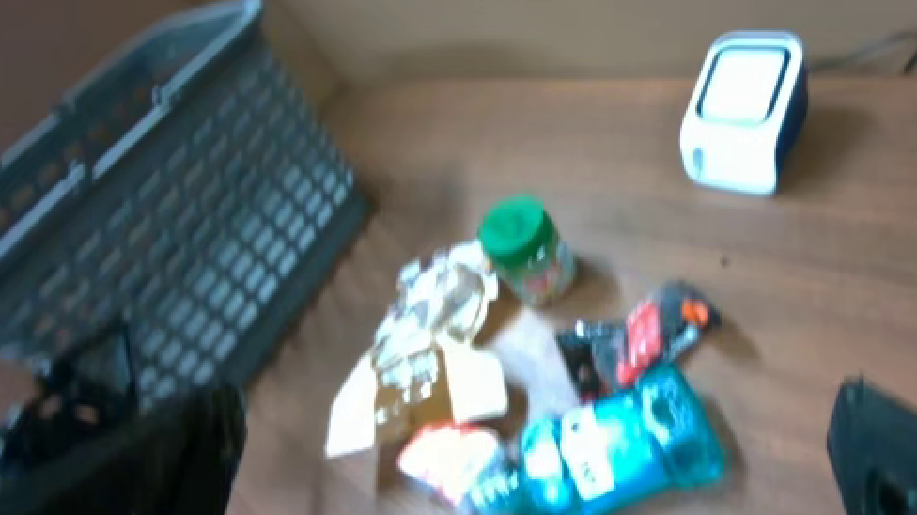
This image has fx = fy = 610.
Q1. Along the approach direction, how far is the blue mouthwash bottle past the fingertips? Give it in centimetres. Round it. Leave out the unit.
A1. 23

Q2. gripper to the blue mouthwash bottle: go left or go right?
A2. right

